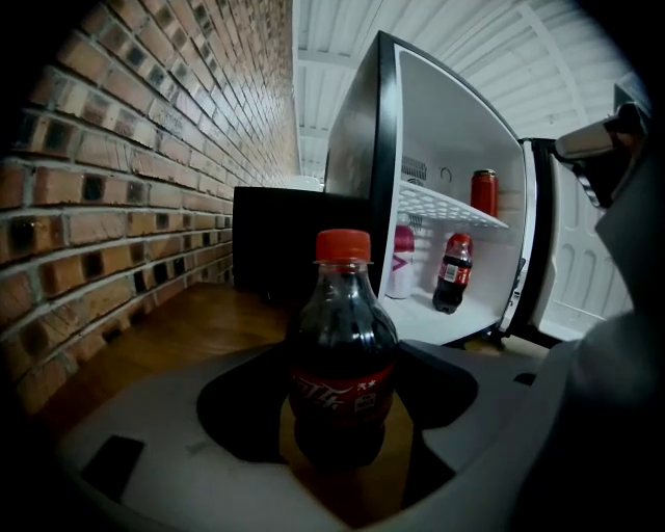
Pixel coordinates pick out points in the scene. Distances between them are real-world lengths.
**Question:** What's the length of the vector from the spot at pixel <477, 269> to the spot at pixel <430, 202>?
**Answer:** approximately 0.268 m

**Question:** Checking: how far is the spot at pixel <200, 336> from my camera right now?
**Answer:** approximately 0.213 m

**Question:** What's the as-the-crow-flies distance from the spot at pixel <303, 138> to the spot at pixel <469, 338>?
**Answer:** approximately 3.465 m

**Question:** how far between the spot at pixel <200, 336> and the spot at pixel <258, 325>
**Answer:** approximately 0.110 m

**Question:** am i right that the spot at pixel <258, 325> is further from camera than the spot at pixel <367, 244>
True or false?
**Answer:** true

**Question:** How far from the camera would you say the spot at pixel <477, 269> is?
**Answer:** approximately 0.322 m

